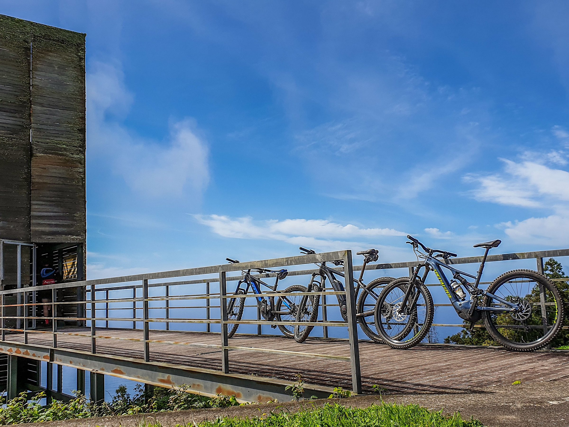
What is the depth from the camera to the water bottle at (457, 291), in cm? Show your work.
Opposite edges: (451, 280), (464, 299)
Physical span parallel to the image plane ≈ 26.3 cm
Span in the image = √((464 − 451)² + (299 − 280)²) = 23 px
Focal length ≈ 510 px
Depth = focal length × physical span ÷ span in the image = 510 × 26.3 ÷ 23 = 583.2 cm
